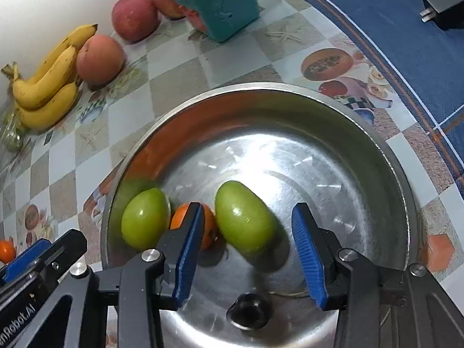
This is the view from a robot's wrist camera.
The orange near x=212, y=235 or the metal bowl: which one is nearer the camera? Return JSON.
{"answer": "orange"}

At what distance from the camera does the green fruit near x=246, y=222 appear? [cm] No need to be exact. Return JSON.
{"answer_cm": 15}

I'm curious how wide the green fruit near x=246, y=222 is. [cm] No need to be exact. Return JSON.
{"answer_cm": 3}

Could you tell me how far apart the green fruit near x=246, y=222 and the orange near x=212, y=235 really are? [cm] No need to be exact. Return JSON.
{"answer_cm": 3}

